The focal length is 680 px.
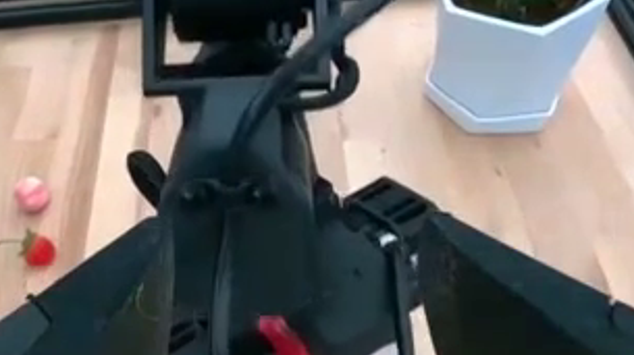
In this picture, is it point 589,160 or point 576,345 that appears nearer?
point 576,345

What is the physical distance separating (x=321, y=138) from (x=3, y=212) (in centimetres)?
30.6

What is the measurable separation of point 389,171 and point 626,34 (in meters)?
0.300

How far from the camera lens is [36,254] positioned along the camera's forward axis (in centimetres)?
55.7

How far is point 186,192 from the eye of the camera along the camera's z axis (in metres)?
0.229

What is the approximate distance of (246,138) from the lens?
228 mm

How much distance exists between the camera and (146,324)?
0.085 meters

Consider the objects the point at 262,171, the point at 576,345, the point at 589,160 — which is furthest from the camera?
the point at 589,160

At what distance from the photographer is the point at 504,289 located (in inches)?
3.24

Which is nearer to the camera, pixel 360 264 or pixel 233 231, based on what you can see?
pixel 233 231

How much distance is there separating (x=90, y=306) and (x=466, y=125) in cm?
60.0

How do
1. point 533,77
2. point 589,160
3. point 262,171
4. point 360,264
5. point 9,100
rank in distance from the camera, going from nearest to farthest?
point 262,171
point 360,264
point 533,77
point 589,160
point 9,100

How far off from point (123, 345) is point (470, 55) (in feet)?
1.778

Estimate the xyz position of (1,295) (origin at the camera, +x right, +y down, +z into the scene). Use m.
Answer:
(-0.265, 0.100, 0.544)

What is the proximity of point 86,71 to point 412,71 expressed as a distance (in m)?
0.348

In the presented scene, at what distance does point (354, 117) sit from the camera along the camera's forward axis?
2.180 feet

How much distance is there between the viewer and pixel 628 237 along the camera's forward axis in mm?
583

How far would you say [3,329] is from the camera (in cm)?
6.6

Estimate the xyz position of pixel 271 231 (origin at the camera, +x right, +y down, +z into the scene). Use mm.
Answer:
(-17, 19, 239)

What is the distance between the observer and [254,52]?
0.272 metres

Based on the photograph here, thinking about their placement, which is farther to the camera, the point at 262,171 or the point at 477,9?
the point at 477,9

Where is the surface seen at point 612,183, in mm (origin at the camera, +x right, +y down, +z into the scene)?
(250, 4, 617)
